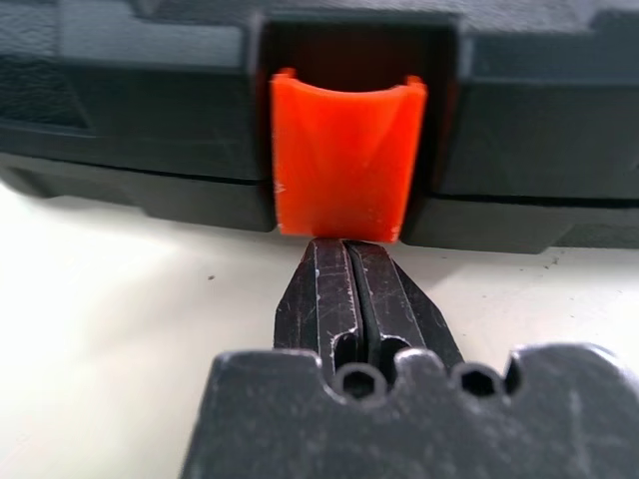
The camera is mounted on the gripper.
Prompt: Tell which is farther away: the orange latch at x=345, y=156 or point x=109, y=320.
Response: Point x=109, y=320 is further away.

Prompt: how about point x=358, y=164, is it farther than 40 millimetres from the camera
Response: yep

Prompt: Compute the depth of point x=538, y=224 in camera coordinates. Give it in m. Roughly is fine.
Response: Depth: 0.09 metres.

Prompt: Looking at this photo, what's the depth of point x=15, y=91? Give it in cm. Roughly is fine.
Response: I'd say 8 centimetres.

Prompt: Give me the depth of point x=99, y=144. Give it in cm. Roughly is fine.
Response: Estimated at 8 centimetres.

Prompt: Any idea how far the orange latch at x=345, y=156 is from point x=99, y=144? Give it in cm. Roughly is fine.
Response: Close to 5 centimetres.

